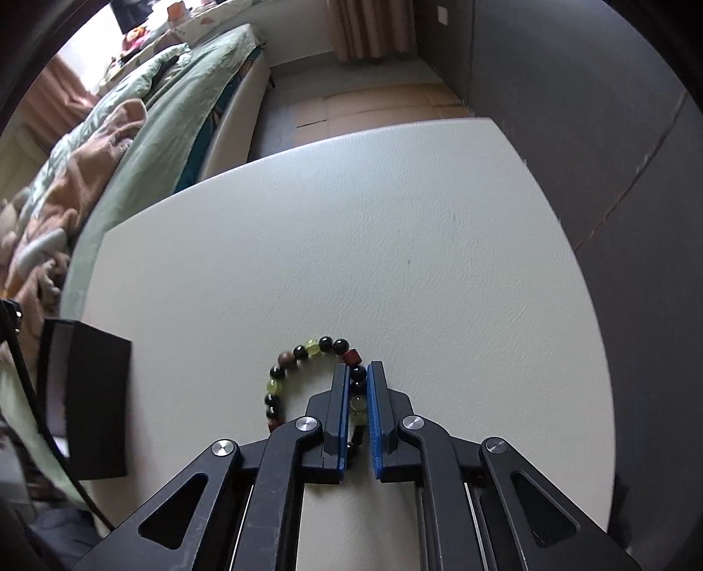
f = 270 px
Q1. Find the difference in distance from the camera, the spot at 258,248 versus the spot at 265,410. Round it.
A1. 3 cm

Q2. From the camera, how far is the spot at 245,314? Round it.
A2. 15 cm

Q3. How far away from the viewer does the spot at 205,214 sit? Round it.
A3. 19 cm

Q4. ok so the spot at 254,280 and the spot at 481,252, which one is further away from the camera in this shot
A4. the spot at 254,280

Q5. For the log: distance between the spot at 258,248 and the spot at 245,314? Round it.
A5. 4 cm

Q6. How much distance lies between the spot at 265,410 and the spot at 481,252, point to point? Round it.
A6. 15 cm

